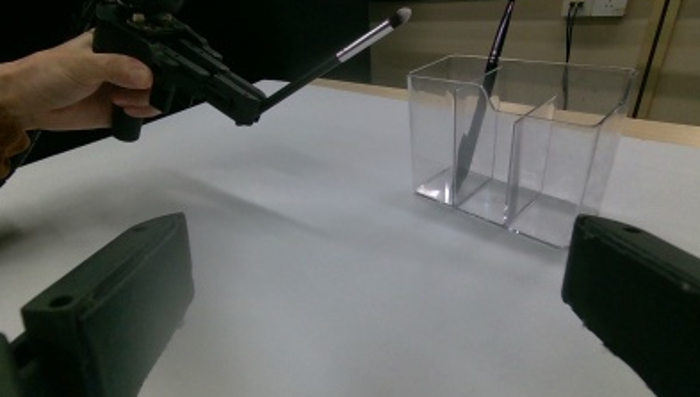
**Tell me how far into the scene point (390, 43) sits, measured from the camera. Answer in millimetres. Answer in a sentence.**
Along the camera's viewing axis, point (390, 43) is 1728 millimetres out.

**Point (524, 97) and point (622, 161): which is further from the camera? Answer in a sentence.**
Of point (524, 97) and point (622, 161), the more remote from the camera is point (622, 161).

**How far is point (528, 70) from me, looking through this camera, in millimetres? Answer in a sentence.**
Looking through the camera, point (528, 70) is about 269 millimetres away.

**How far back is point (540, 45) relative to point (453, 177), as seen by the camera, in millimetres? Answer in a sentence.**
Point (540, 45) is farther from the camera than point (453, 177) by 1075 millimetres.

**Find the depth of point (4, 267). Answer in millimetres. Answer in a sentence.**
Point (4, 267) is at a depth of 309 millimetres.

**Please determine how far apart point (622, 161) and point (4, 267) are. Answer in millimetres. Answer in a sentence.**
The segment joining point (622, 161) and point (4, 267) has a length of 523 millimetres.

